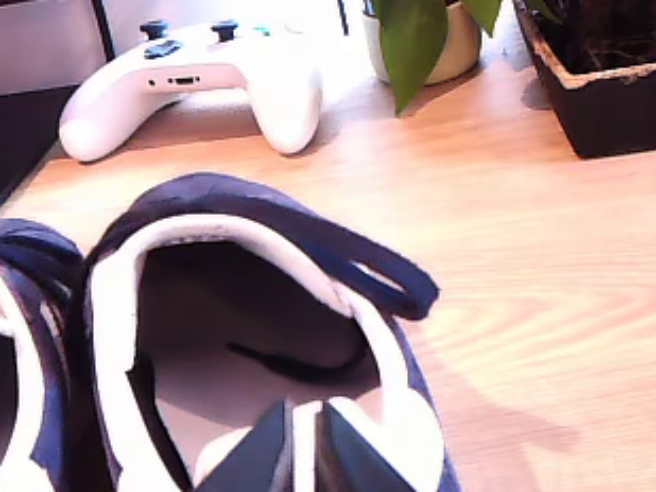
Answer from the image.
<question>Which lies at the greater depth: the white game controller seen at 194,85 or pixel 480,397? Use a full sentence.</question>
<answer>Of the white game controller seen at 194,85 and pixel 480,397, the camera is farther from the white game controller seen at 194,85.</answer>
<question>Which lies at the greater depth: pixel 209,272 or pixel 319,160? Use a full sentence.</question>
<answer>Of pixel 209,272 and pixel 319,160, the camera is farther from pixel 319,160.</answer>
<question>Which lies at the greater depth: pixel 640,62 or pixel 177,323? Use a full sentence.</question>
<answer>Of pixel 640,62 and pixel 177,323, the camera is farther from pixel 640,62.</answer>
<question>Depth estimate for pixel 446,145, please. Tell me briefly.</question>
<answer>The camera sees pixel 446,145 at a depth of 18.7 in.</answer>
